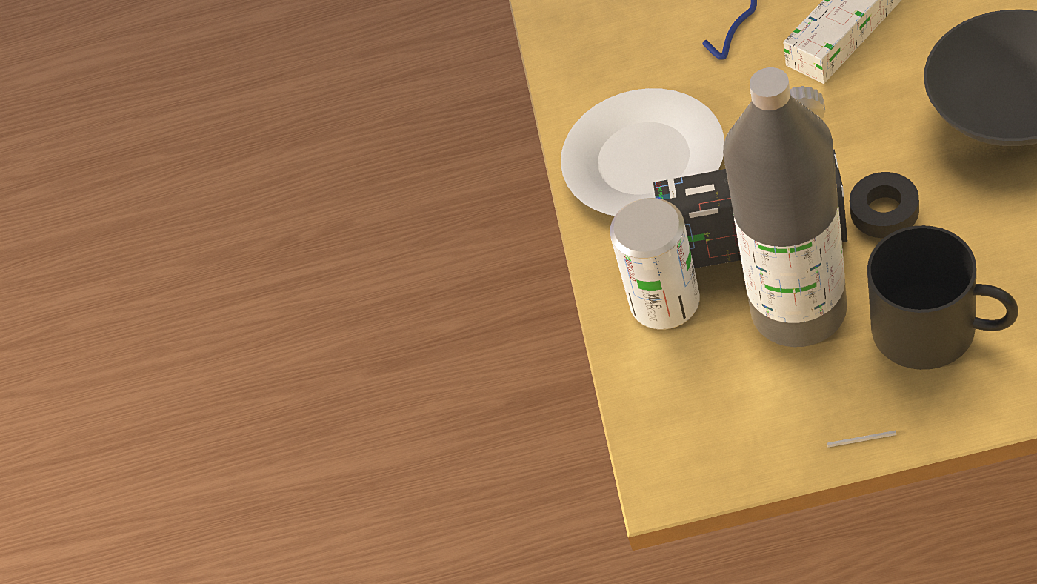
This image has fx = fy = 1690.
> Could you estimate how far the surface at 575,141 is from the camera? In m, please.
1.71 metres
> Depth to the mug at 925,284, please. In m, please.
1.54 metres
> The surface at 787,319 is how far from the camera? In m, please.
1.50 metres
